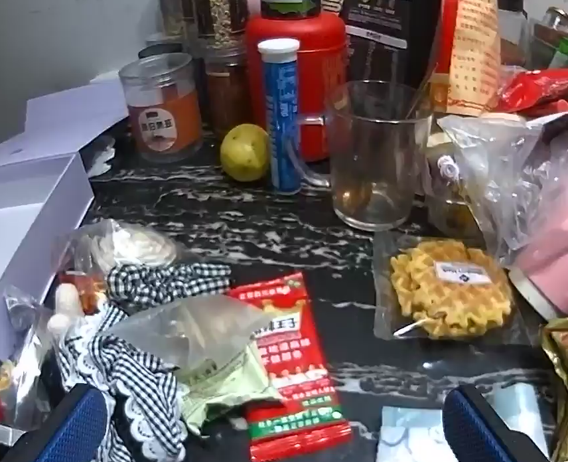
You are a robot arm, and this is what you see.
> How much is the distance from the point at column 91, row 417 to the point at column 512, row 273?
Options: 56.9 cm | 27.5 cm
27.5 cm
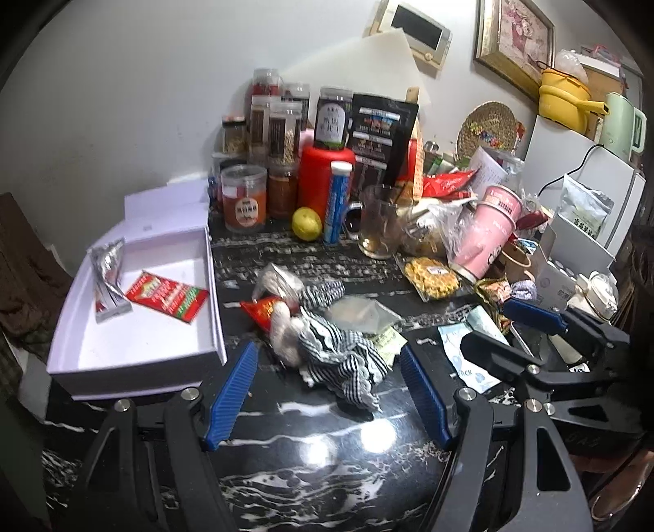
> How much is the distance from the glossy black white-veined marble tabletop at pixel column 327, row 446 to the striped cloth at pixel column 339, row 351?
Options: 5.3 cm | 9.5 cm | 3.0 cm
9.5 cm
